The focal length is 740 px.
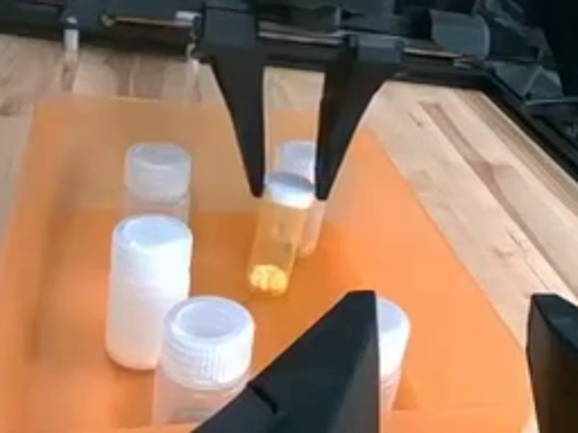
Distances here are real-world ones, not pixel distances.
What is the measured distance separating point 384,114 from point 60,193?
1.078 feet

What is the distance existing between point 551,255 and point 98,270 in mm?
287

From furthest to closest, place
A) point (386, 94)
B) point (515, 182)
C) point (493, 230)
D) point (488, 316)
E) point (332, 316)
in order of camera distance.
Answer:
point (386, 94) > point (515, 182) > point (493, 230) > point (488, 316) > point (332, 316)

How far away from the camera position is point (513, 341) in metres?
0.282

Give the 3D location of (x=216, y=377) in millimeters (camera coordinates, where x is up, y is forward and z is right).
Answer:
(-55, 258, -23)

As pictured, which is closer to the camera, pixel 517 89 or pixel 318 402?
pixel 318 402

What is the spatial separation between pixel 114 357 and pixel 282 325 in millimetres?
84

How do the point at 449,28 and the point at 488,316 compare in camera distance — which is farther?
the point at 449,28

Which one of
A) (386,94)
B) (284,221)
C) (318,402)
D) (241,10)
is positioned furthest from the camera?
(386,94)

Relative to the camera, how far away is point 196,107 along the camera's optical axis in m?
0.431

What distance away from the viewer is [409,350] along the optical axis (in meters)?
0.357

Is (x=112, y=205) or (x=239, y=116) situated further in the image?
(x=112, y=205)

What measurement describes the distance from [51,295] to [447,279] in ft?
0.622

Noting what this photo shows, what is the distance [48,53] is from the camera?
26.01 inches

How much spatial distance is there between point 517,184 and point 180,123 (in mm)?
287

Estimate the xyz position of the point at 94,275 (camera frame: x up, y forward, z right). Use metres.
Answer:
(-0.029, 0.391, -0.097)

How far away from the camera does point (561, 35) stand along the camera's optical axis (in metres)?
2.772

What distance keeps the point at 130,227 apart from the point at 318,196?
3.93 inches

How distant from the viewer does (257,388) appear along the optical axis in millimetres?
77

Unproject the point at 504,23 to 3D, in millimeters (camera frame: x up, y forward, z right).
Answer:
(852, 3124, 954)

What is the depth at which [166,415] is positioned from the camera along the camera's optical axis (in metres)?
0.270

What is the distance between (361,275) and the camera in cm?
42.1

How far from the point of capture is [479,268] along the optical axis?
452 mm
